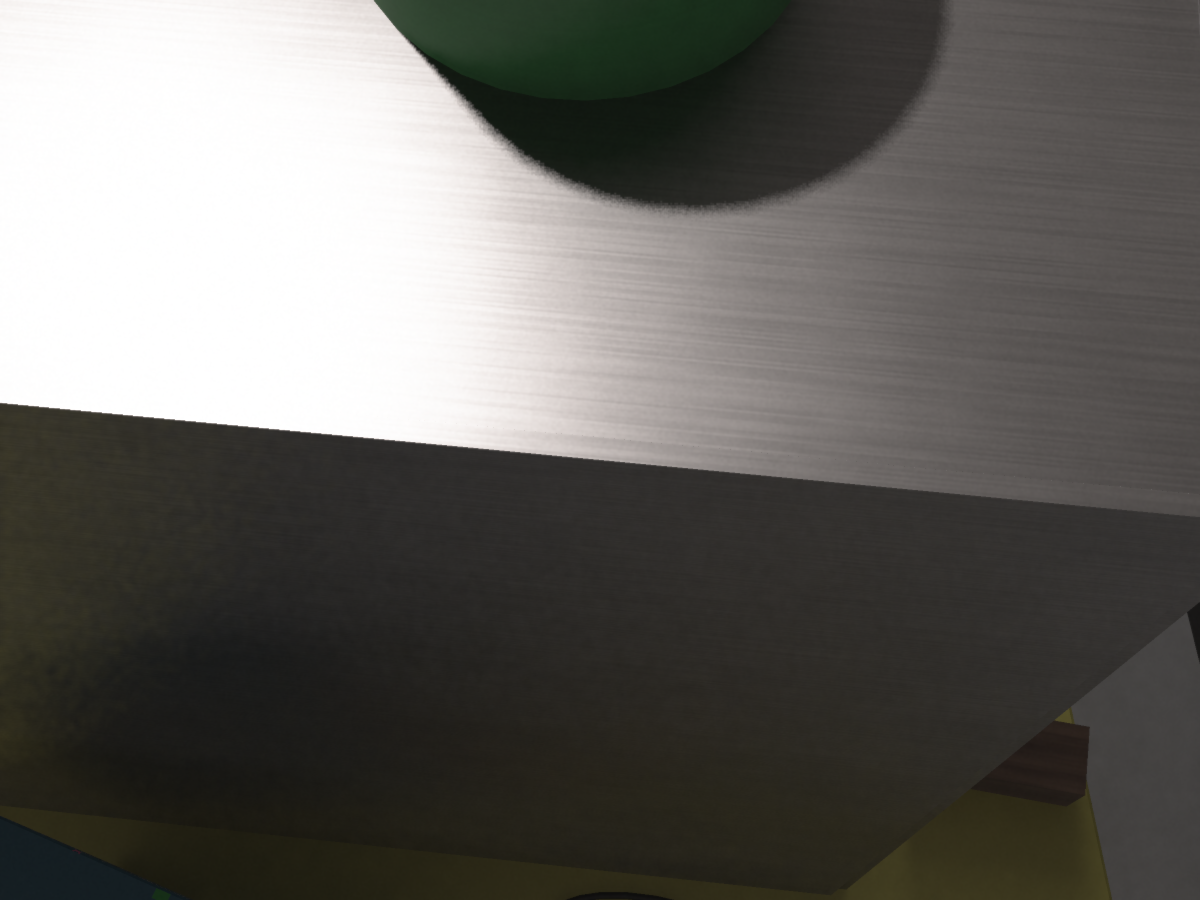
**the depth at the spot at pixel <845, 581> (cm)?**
29.9

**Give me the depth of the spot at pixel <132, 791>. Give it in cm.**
67.2

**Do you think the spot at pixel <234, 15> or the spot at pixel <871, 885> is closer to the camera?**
spot at pixel <234, 15>

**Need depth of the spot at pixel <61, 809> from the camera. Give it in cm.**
75.7

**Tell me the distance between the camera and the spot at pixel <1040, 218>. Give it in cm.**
27.1

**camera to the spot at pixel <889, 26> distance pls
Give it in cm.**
28.7

